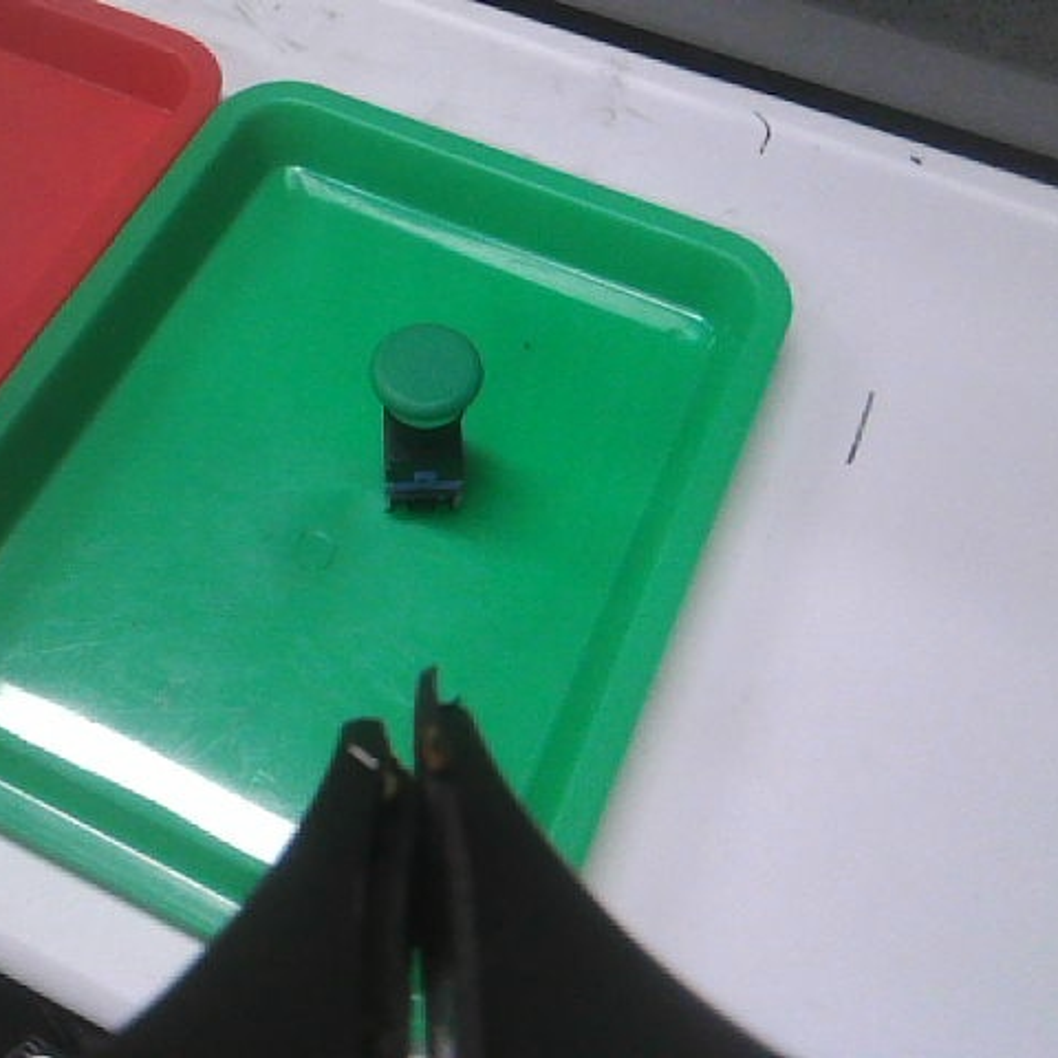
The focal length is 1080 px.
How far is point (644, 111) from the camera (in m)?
0.53
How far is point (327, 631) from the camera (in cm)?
39.9
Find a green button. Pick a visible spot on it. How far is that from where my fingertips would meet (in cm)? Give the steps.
Where the fingertips would meet: at (418, 801), depth ≈ 11.7 cm
Green button: at (428, 373), depth ≈ 36.0 cm
Ahead = object depth - fingertip depth = 36.0 - 11.7 = 24.3 cm
Right of the fingertips ≈ 1.0 cm
Down from the fingertips ≈ -7.5 cm
Straight-line distance = sqrt(ahead^2 + right^2 + down^2) = sqrt(24.3^2 + 1.0^2 + (-7.5)^2) = 25.5 cm
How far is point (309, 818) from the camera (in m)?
0.09
